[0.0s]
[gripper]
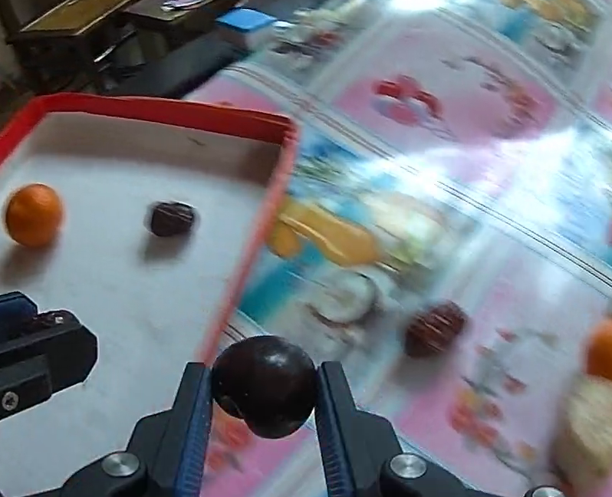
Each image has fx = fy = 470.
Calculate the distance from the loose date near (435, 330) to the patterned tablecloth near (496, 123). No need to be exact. 7 in
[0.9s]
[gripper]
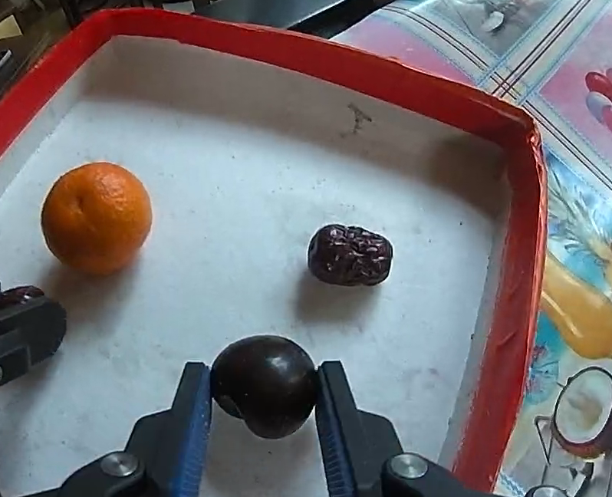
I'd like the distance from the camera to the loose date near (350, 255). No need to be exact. 5 in
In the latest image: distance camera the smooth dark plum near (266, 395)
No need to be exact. 4 in
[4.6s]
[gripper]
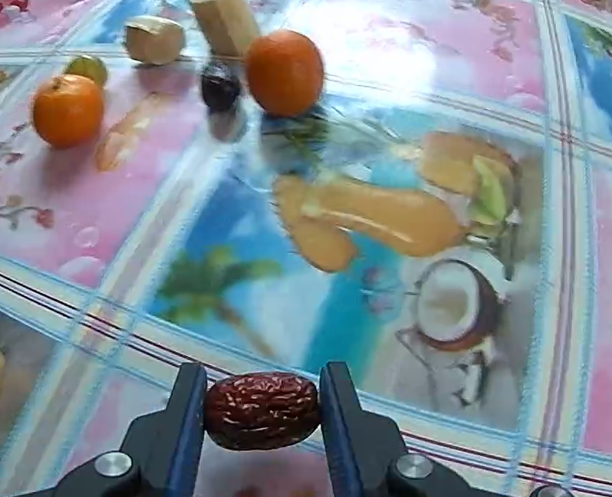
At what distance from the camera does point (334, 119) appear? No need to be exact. 8 in
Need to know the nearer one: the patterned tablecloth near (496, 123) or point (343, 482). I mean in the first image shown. Point (343, 482)
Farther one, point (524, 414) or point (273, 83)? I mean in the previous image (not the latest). Point (273, 83)
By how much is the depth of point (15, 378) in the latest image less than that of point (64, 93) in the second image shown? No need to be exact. 2 in
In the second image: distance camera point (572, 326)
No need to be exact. 6 in
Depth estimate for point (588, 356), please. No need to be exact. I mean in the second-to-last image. 6 in
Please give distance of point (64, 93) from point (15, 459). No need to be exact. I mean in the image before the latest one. 6 in
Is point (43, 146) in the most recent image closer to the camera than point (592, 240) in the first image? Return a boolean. True
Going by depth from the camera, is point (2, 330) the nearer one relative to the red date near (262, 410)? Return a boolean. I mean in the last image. False
